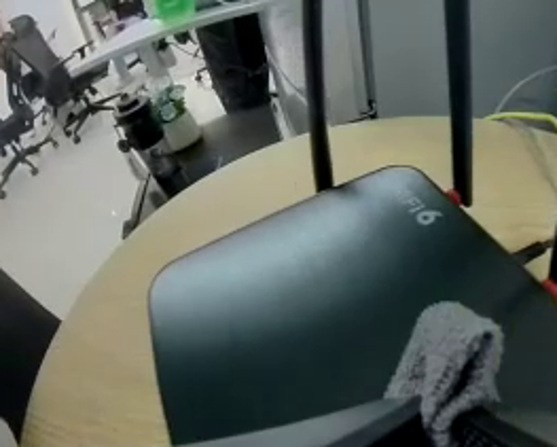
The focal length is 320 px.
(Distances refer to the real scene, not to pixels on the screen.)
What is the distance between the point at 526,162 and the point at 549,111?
41.5cm

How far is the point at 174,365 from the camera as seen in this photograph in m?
0.149

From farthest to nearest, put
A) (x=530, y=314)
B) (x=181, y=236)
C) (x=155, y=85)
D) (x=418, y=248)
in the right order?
(x=155, y=85)
(x=181, y=236)
(x=418, y=248)
(x=530, y=314)

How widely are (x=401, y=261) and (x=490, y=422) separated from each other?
8.5cm

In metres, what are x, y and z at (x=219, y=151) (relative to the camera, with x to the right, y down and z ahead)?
(-0.153, -0.179, 0.868)

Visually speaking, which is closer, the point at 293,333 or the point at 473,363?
the point at 473,363

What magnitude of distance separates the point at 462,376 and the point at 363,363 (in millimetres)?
43

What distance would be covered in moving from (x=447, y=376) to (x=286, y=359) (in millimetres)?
68

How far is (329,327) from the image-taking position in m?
0.133

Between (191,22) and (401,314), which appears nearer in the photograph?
(401,314)

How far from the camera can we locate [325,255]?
0.161 metres

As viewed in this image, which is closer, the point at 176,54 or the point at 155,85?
the point at 155,85

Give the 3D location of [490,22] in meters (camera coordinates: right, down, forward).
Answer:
(0.254, -0.288, 0.331)

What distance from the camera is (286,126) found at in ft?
2.882

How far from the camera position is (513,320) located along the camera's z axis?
101 millimetres

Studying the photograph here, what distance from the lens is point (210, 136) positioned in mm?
943

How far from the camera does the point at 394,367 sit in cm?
11.0

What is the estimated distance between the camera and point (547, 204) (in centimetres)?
18.0

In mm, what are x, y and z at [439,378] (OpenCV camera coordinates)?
(46, 50, 85)

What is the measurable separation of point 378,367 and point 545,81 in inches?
23.52

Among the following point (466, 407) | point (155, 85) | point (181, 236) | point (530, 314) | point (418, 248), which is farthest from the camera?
point (155, 85)

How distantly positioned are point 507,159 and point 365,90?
0.206 meters

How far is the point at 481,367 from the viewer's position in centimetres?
7.8
